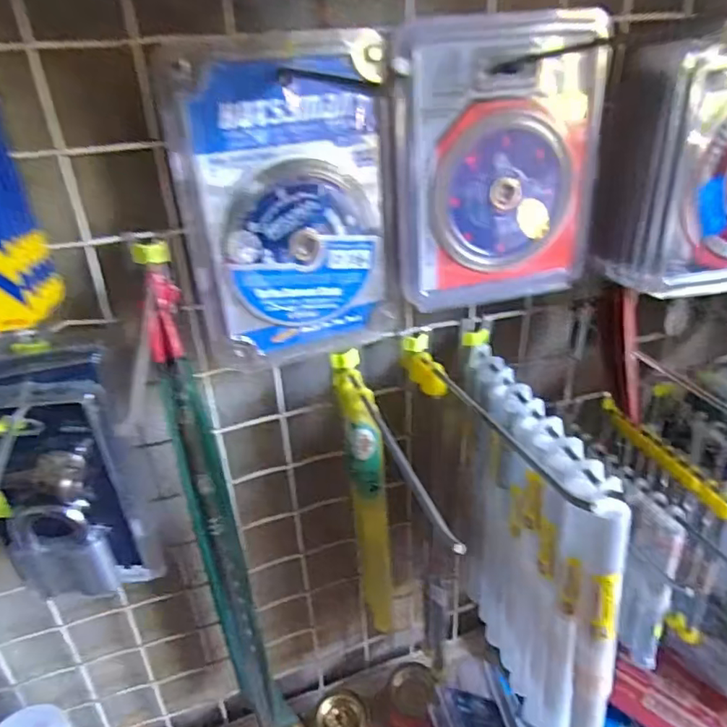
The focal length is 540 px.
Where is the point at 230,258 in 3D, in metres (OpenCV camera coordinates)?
(-0.082, -0.065, 0.336)

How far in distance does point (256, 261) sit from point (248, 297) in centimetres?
2.5

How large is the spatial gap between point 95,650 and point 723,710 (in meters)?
0.591

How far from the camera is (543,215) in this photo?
38.1 cm

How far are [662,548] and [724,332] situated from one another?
0.271 metres

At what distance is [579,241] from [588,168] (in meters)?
0.052

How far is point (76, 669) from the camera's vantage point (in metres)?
0.478

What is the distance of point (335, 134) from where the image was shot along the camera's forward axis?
335 mm

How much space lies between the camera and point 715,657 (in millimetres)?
543

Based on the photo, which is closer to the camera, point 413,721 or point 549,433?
point 549,433

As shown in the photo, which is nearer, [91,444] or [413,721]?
[91,444]

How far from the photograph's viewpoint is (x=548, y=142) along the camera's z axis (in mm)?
359

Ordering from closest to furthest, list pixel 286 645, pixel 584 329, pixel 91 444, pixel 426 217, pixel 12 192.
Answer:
1. pixel 12 192
2. pixel 91 444
3. pixel 426 217
4. pixel 584 329
5. pixel 286 645

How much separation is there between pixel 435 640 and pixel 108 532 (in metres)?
0.359

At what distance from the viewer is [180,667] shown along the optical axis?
53.3 centimetres

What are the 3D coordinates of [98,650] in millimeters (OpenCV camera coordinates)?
(-237, 256, 485)

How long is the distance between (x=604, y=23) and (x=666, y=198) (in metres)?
0.121

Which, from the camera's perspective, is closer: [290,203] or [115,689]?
[290,203]

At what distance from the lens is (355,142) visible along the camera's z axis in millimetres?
342

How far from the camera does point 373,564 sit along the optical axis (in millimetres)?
459

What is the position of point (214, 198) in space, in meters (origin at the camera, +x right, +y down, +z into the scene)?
(-0.087, -0.096, 0.315)

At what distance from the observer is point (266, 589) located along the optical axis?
1.732ft

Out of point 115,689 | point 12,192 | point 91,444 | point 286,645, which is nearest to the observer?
point 12,192
